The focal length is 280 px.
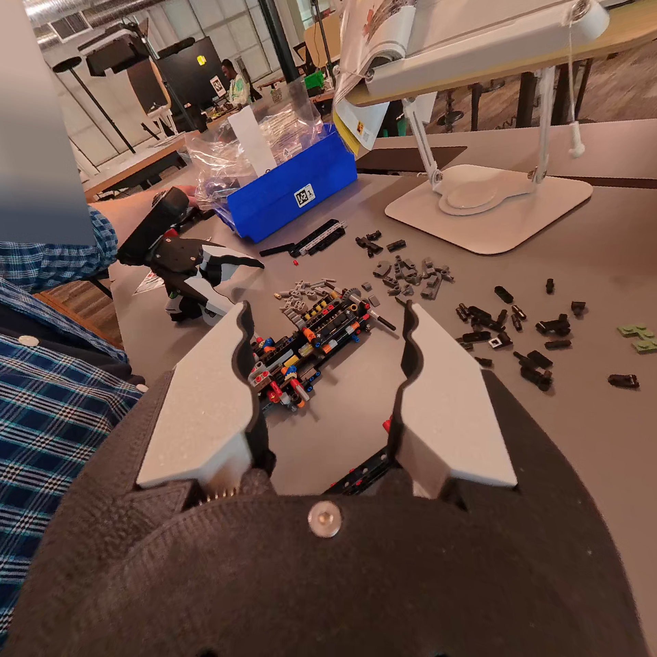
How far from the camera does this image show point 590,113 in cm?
193.2

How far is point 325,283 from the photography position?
0.36 metres

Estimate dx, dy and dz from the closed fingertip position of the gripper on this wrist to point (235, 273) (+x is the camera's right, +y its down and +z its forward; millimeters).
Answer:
(-170, -85, 351)

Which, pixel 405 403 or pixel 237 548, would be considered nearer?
pixel 237 548

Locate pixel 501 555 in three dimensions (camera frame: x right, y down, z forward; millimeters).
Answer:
(28, 37, 45)

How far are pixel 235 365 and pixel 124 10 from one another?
27.272 feet

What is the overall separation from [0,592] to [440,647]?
0.846 ft

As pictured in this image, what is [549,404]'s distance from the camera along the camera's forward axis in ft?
0.66

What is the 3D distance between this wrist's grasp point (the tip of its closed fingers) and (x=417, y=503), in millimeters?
113

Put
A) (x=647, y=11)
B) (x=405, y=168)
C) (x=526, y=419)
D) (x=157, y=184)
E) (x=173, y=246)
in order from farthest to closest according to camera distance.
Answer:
1. (x=157, y=184)
2. (x=405, y=168)
3. (x=173, y=246)
4. (x=647, y=11)
5. (x=526, y=419)

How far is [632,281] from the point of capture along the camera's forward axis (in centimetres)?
24.0

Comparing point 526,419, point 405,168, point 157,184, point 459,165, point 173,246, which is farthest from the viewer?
point 157,184

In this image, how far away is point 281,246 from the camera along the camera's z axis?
493 mm

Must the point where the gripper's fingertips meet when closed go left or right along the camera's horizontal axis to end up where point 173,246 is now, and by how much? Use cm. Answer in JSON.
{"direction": "left", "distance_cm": 21.5}

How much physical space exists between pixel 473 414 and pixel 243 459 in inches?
2.42

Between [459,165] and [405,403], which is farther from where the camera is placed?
[459,165]

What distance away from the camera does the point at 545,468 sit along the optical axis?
2.43 inches

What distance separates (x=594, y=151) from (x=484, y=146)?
0.549ft

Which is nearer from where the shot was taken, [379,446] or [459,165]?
[379,446]

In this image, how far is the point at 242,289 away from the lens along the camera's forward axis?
1.506 feet

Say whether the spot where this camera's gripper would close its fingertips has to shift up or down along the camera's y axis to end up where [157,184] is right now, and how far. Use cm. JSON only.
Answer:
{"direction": "up", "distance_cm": 79.8}

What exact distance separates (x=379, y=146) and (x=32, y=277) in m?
0.73

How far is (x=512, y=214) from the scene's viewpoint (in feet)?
1.13

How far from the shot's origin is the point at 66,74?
4.67 meters

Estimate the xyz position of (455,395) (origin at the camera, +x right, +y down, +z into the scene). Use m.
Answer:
(0.037, 0.019, 0.080)

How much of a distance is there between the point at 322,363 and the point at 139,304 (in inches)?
18.40

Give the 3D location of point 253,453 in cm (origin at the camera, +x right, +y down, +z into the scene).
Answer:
(-2.0, 3.2, 7.2)
